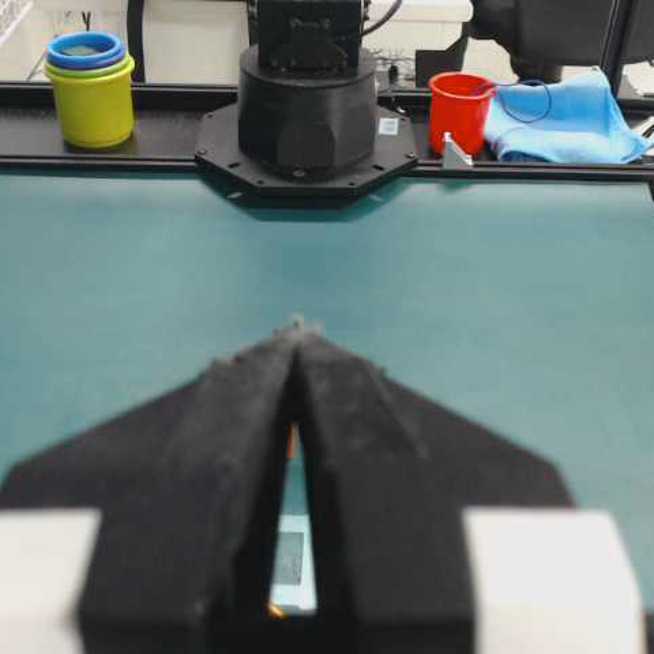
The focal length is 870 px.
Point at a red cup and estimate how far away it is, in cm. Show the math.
Location: (457, 111)
Edge pixels: (429, 110), (486, 116)
Apparent size = sqrt((486 - 429)^2 + (116 - 110)^2) = 57 px
True size ≈ 5.4 cm
Depth = focal length * true size / apparent size = 870 * 5.4 / 57 = 82.4 cm
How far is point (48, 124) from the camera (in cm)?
89.7
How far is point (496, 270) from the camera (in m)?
0.696
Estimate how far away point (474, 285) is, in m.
0.677
